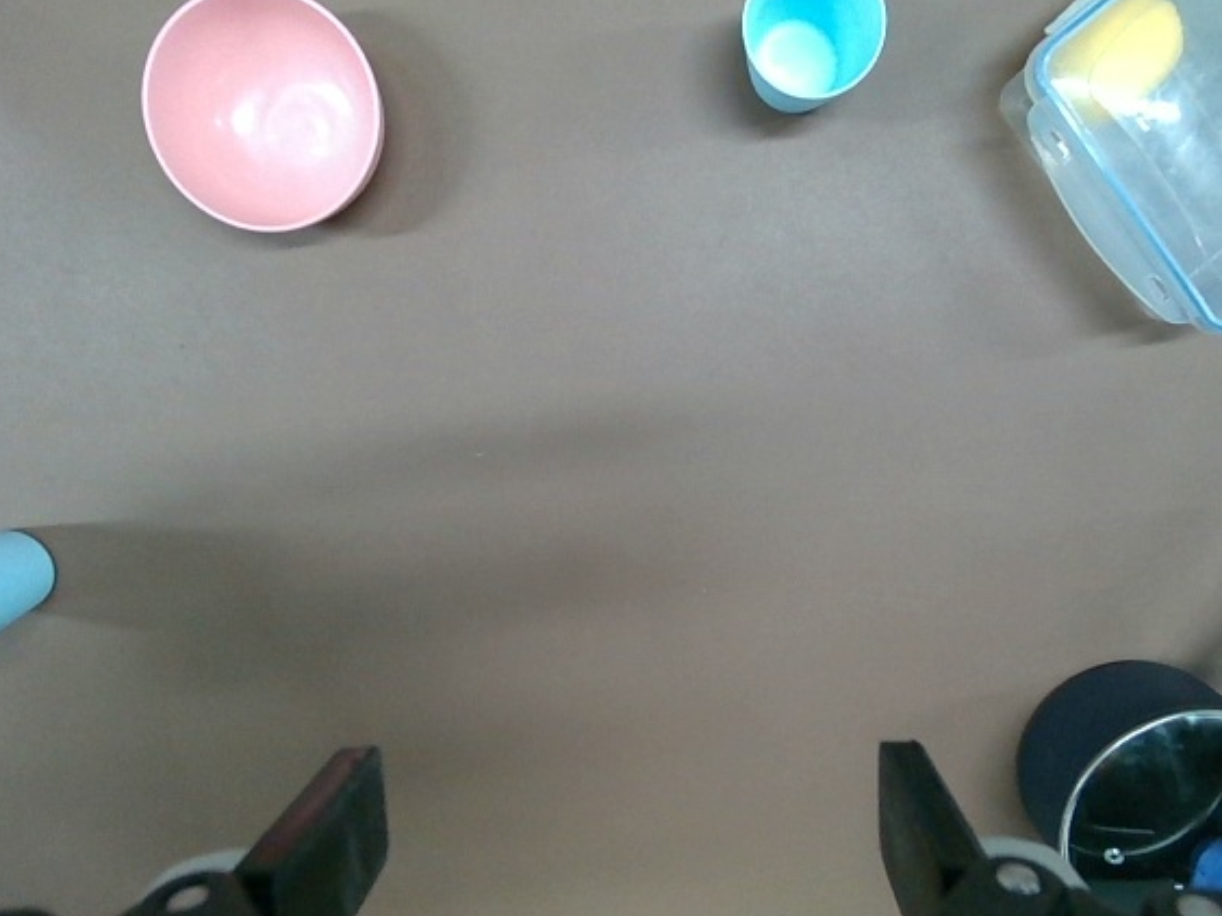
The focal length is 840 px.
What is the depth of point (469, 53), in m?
0.518
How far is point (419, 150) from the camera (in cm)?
52.8
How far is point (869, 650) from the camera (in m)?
0.586
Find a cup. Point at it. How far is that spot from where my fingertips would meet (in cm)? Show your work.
Where the fingertips would meet: at (635, 754), depth ≈ 16.4 cm
Cup: at (812, 9), depth ≈ 49.7 cm
Ahead = object depth - fingertip depth = 49.7 - 16.4 = 33.3 cm
Right of the fingertips ≈ 8.3 cm
Down from the fingertips ≈ -32.1 cm
Straight-line distance = √(ahead² + right² + down²) = √(33.3² + 8.3² + (-32.1)²) = 47.0 cm
